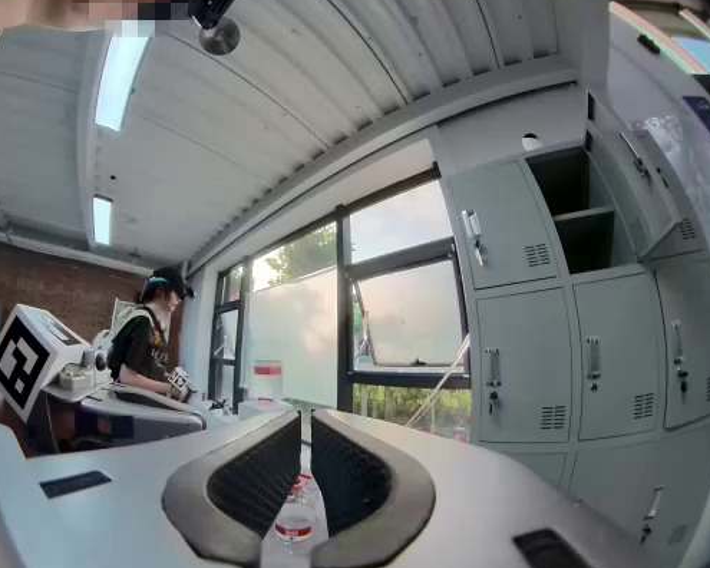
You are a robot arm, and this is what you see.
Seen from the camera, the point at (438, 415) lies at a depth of 4.1 ft.
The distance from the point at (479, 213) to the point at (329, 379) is 5.2 ft.
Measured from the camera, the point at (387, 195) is 6.0 ft away.
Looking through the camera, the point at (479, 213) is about 2.3 ft away.
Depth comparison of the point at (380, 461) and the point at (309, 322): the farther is the point at (309, 322).
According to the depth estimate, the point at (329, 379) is 5.6 ft from the camera.
